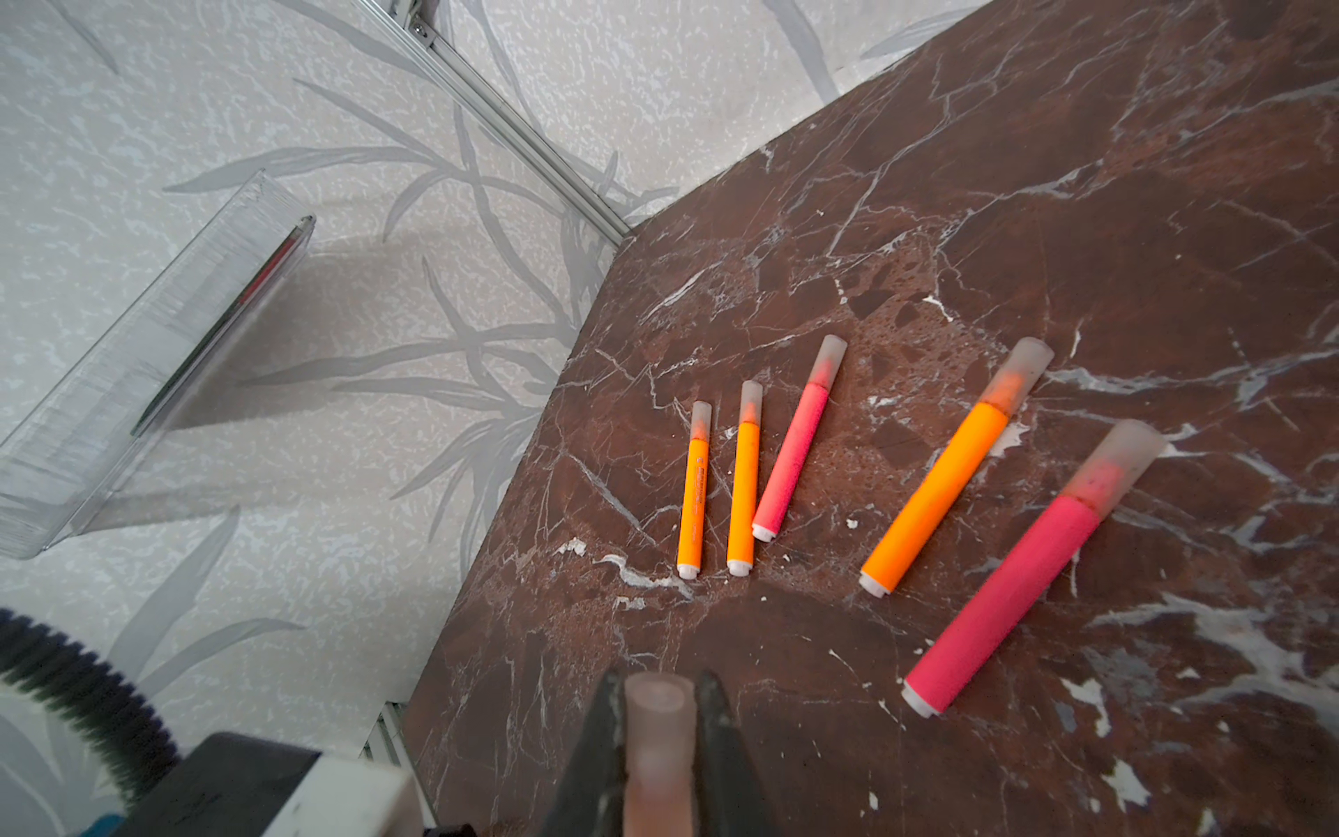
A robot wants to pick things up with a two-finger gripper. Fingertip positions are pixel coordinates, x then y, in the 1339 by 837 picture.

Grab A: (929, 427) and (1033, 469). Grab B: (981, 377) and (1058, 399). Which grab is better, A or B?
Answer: A

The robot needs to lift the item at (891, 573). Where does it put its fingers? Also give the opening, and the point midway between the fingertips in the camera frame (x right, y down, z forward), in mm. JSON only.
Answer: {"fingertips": [[925, 460], [995, 492]], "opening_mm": 34, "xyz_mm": [146, 24, 224]}

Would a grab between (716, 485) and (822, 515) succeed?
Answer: Yes

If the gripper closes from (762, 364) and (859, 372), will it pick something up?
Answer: No

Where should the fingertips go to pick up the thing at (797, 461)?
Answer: [[732, 461], [824, 459]]

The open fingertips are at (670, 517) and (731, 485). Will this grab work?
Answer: Yes

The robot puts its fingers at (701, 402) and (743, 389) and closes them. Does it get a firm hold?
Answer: No

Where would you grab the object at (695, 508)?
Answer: [[672, 495], [733, 473]]

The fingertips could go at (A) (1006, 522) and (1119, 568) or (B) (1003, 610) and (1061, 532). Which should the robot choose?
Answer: A

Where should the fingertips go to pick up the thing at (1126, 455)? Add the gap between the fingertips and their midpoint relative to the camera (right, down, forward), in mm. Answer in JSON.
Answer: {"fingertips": [[987, 543], [1085, 605]], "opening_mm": 37, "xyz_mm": [152, 56, 187]}

